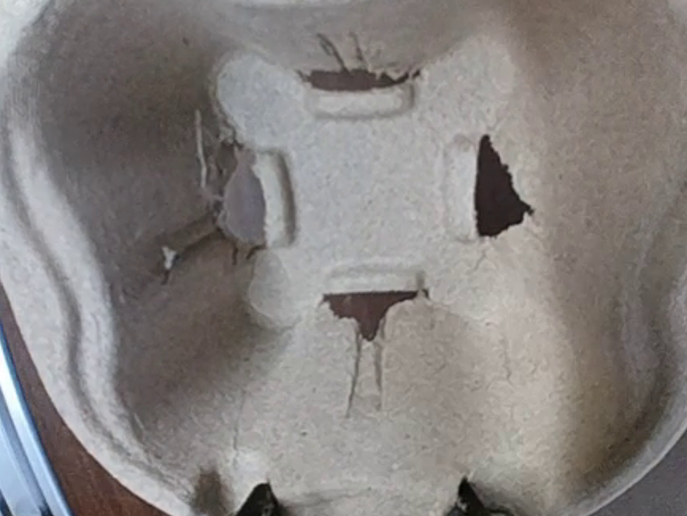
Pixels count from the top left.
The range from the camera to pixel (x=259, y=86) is 10 cm.
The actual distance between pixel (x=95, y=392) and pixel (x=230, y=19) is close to 6 cm.
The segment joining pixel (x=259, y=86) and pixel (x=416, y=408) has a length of 7 cm.
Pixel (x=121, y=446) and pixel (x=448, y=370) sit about 6 cm from each other.
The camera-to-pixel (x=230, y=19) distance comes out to 7 cm.
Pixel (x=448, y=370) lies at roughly 10 cm from the camera.
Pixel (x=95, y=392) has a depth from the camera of 8 cm.
